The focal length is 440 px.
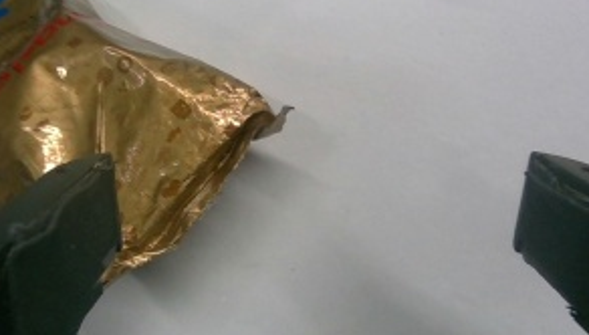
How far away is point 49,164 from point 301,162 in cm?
8.6

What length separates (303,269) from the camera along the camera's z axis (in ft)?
0.483

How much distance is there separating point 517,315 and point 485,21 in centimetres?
13.0

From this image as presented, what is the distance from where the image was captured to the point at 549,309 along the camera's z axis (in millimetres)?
140

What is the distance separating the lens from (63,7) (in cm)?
16.1

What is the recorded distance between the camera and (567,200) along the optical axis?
7.8 centimetres

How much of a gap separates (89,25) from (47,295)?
119mm

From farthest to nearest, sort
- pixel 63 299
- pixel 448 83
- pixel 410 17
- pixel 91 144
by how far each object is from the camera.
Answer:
pixel 410 17, pixel 448 83, pixel 91 144, pixel 63 299

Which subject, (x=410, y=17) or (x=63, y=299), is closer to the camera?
(x=63, y=299)

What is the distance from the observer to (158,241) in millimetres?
129

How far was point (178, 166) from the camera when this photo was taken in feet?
0.436

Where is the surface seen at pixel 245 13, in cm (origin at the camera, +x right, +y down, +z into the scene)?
(-2.4, -7.5, 20.9)

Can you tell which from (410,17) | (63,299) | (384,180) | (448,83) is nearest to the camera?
(63,299)

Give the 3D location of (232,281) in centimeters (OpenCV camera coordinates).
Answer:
(-2.0, 3.7, 14.6)

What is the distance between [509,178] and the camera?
0.530 ft

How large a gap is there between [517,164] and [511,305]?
0.052 meters

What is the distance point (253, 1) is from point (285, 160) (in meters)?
0.093

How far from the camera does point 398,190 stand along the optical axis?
0.160 metres

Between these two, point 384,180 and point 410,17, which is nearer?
point 384,180

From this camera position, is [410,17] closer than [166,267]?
No

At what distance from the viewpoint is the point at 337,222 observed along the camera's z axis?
0.155 meters

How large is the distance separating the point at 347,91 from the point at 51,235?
0.138 m

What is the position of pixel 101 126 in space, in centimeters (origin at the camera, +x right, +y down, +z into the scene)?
(-6.2, -1.3, 13.8)
